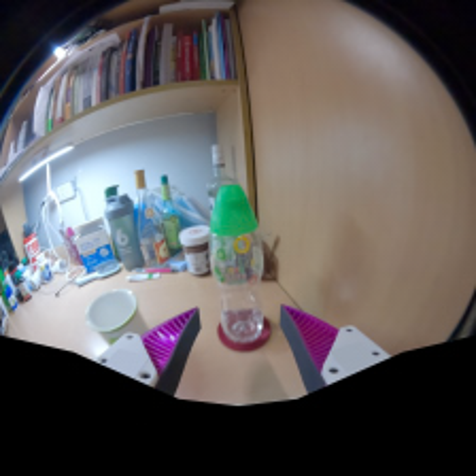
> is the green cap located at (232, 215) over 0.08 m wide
Nope.
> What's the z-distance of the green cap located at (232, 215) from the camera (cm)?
18.5 cm.
